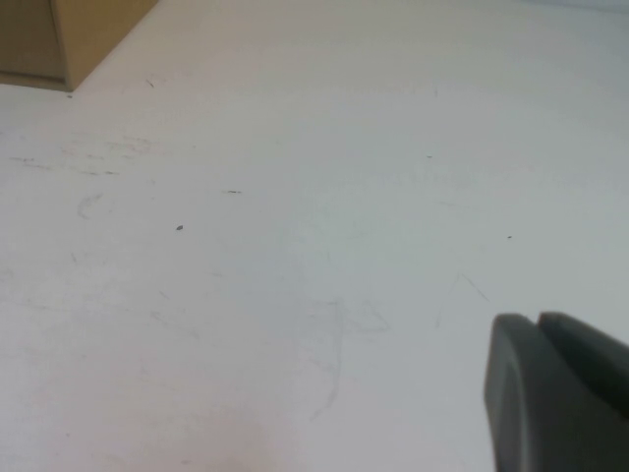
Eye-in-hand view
Can you tell how far the spot at [600, 341] is from the camera? 10.0 cm
If I'm looking through this camera, how far away is the spot at [40, 278]? 30.5 cm
How far does the camera sit from the spot at [543, 431]? 7.3 cm
Tell me the distance between the camera and the spot at [507, 160]. 42.2 cm
Which is nearer to us in this shot, the spot at [215, 267] or the spot at [24, 335]? the spot at [24, 335]
please estimate depth for the spot at [317, 83] 49.6 cm
What's the spatial distance between the spot at [40, 278] and the spot at [215, 267]? 8.8 cm
What is the direct line distance between the spot at [600, 341] and the spot at [543, 431]? 3.4 cm
